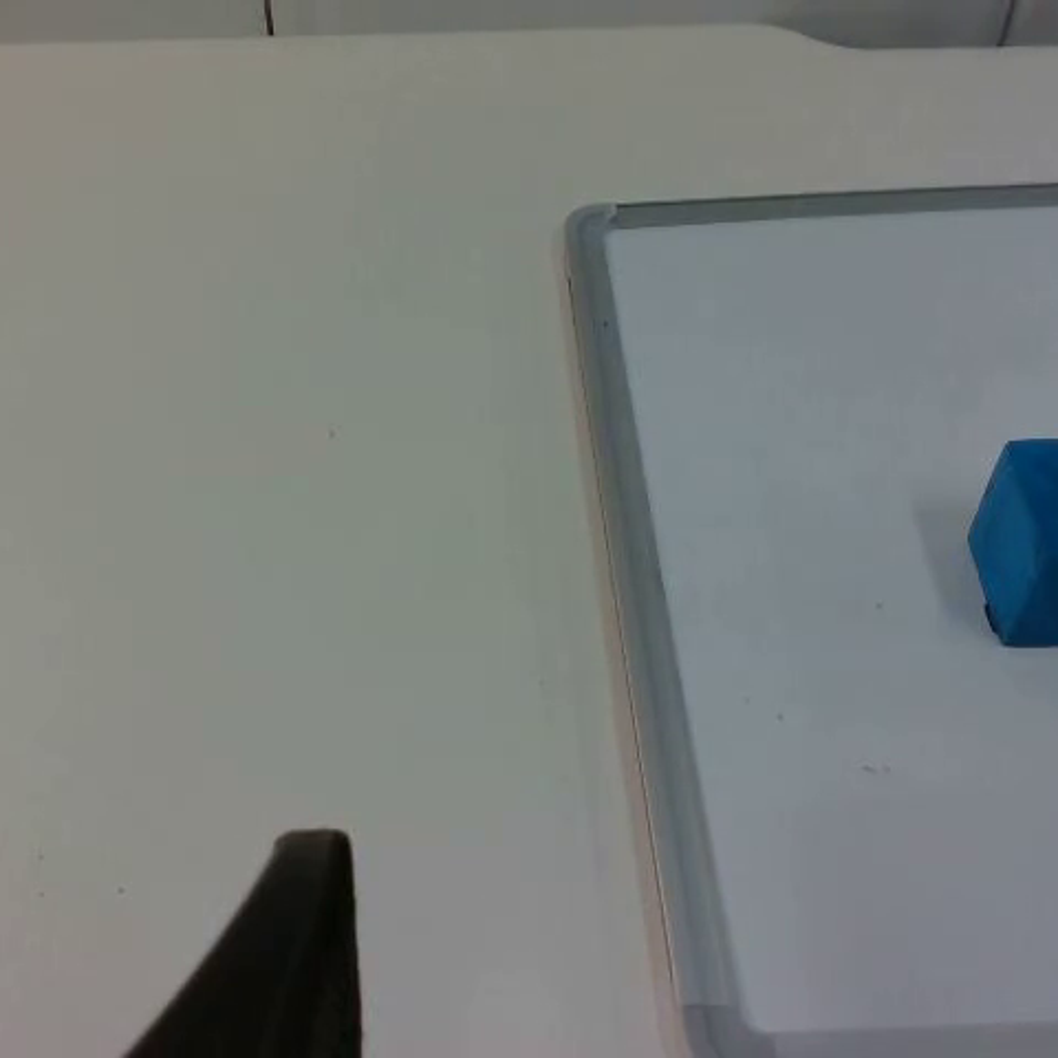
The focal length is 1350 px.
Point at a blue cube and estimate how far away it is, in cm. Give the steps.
Position in the image: (1028, 543)
Edge pixels: (1026, 439), (1026, 646)
Span in pixels = 646 − 439 = 207 px
Real span ≈ 6.7 cm
Depth = focal length × real span ÷ span in pixels = 1350 × 6.7 ÷ 207 = 43.7 cm
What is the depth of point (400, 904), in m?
0.401
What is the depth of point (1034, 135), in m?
0.640
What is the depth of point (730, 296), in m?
0.574
